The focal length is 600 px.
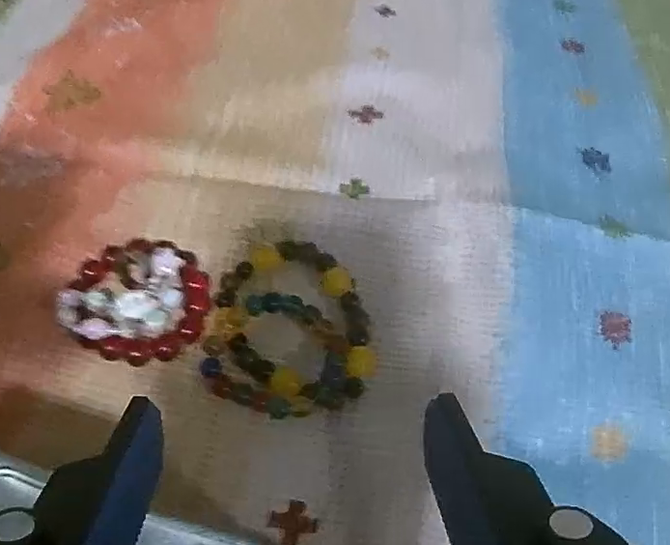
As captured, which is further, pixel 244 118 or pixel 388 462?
pixel 244 118

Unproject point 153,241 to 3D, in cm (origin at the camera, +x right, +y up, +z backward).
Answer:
(-9.1, 1.6, -29.1)

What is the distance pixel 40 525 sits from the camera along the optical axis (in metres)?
0.08

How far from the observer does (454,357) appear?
264 mm

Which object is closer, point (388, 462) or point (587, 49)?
point (388, 462)

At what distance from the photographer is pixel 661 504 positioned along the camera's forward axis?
0.747 ft

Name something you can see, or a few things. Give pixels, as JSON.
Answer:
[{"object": "multicoloured bead bracelet", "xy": [291, 329]}]

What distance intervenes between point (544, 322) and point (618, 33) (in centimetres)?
28.4

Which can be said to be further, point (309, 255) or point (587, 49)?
point (587, 49)

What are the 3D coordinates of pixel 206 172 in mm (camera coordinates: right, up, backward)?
(-70, 54, -315)

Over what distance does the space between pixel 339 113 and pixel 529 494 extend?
0.28 meters

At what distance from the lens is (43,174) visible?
30.9 centimetres

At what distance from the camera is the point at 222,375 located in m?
0.26

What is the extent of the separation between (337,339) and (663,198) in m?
0.22

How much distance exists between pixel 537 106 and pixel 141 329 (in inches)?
10.63

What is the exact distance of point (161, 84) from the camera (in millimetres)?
351

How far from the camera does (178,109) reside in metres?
0.34

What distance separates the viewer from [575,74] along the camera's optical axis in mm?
375
